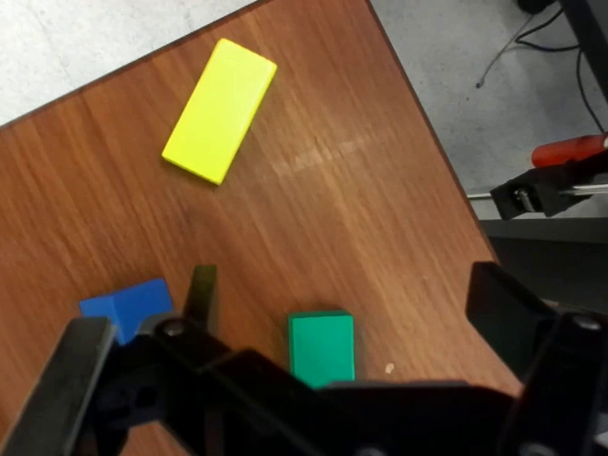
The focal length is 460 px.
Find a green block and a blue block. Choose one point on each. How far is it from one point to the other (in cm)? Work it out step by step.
Green block: pixel (321, 330), depth ≈ 21.5 cm
Blue block: pixel (141, 301), depth ≈ 21.3 cm
Offset in the image plane ≈ 8.4 cm
Depth offset = 21.5 - 21.3 = 0.2 cm
Distance = √(offset in the image plane² + depth offset²) = √(8.4² + 0.2²) = 8.4 cm
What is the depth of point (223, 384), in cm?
8.8
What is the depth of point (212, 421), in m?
0.096
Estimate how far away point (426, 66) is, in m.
0.994
